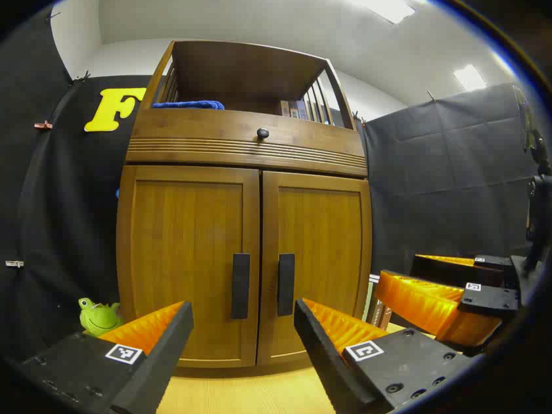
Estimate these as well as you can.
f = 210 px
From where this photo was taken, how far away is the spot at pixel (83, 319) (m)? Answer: 0.294 meters
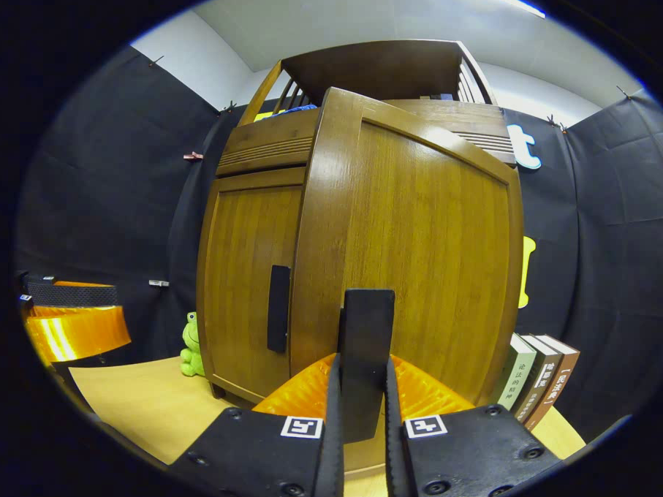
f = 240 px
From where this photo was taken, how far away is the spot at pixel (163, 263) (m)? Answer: 0.827 meters
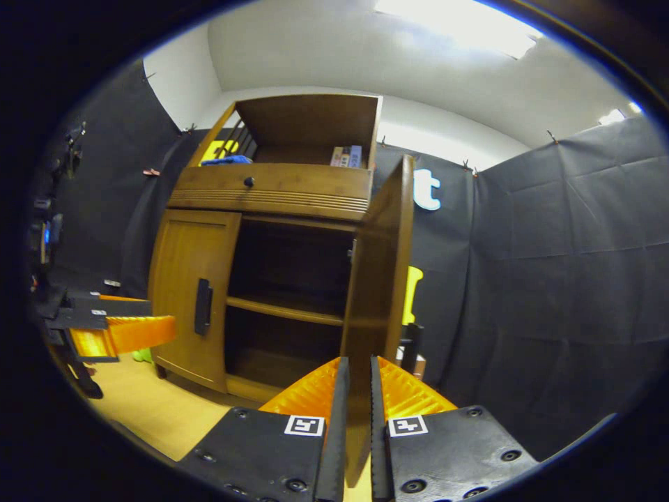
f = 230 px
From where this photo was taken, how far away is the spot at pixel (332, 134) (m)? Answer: 0.802 meters
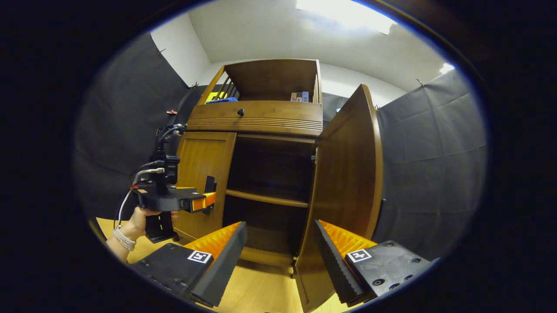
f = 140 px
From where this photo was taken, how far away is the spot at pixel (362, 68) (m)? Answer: 1.432 meters
